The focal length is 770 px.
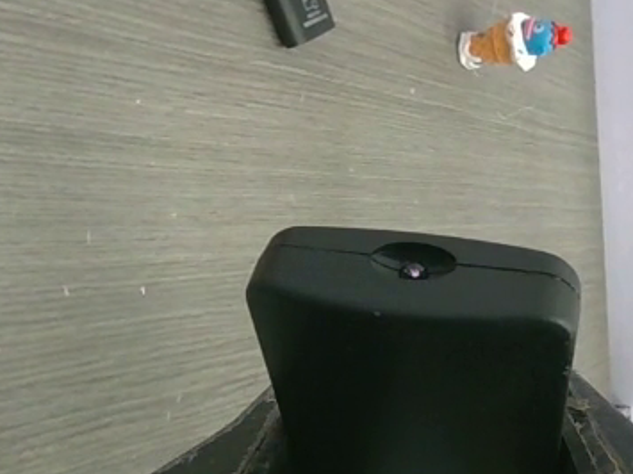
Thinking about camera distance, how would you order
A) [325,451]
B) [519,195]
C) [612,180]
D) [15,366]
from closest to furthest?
1. [325,451]
2. [15,366]
3. [519,195]
4. [612,180]

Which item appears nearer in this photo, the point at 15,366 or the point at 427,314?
the point at 427,314

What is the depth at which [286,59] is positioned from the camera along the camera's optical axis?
1.358 feet

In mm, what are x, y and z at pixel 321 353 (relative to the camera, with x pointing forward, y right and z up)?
(101, 1, -15)

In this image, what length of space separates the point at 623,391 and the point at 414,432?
0.79 meters

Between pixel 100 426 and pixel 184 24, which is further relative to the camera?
pixel 184 24

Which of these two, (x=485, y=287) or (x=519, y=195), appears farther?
(x=519, y=195)

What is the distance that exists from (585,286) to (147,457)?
0.54 metres

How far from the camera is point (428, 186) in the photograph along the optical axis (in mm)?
518

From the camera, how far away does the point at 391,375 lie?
0.326 ft

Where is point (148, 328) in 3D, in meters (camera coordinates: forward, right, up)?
(0.336, -0.068, -0.039)

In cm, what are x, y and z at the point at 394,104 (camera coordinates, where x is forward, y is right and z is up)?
(49.3, 5.1, 8.4)

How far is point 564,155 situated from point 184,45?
0.46 metres

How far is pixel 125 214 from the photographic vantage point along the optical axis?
0.33 m

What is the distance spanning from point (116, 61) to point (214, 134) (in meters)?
0.06

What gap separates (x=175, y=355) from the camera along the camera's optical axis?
345 millimetres

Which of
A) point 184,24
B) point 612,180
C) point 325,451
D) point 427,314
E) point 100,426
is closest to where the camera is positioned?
point 427,314

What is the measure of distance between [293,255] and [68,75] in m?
0.24

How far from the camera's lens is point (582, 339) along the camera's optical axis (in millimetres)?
728

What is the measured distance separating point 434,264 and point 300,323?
0.02m

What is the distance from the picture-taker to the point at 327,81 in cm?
44.1

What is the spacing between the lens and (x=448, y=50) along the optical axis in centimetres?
55.0

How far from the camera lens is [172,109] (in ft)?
1.16
